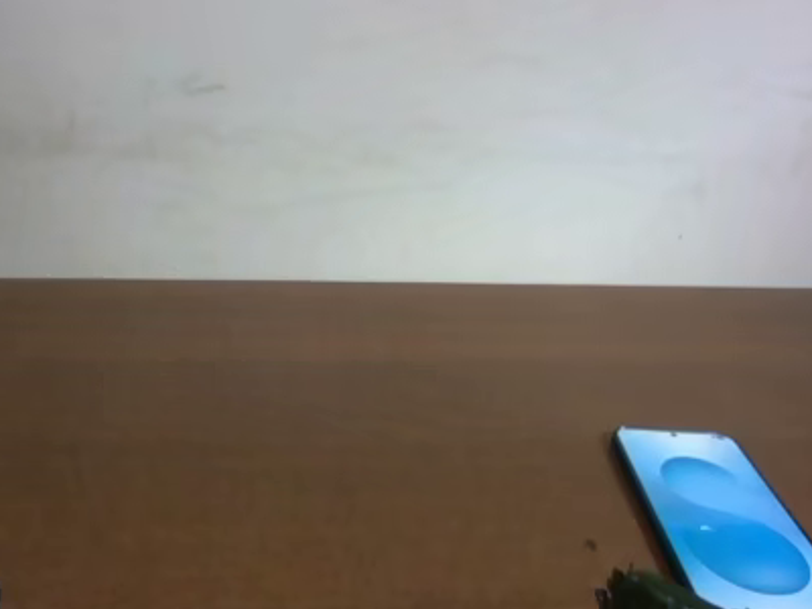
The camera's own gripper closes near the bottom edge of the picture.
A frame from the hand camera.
the phone depth along approach from fingertips (inches)	7.2
side shift to align with the phone (inches)	8.6 to the right
